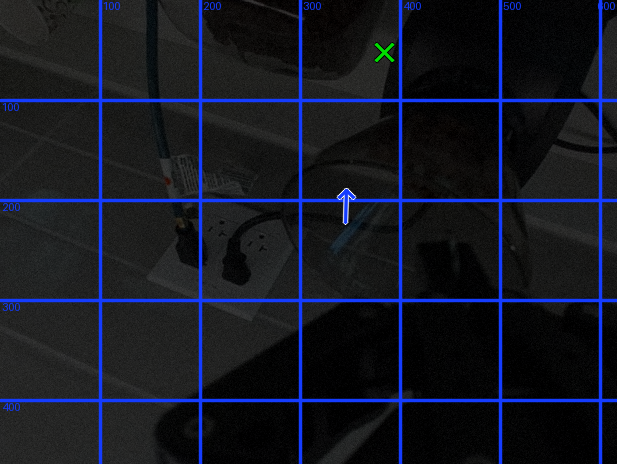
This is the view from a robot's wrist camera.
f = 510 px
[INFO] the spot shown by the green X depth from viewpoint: 0.56 m
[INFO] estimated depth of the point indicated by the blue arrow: 0.25 m
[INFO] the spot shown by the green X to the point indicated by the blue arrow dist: 0.37 m
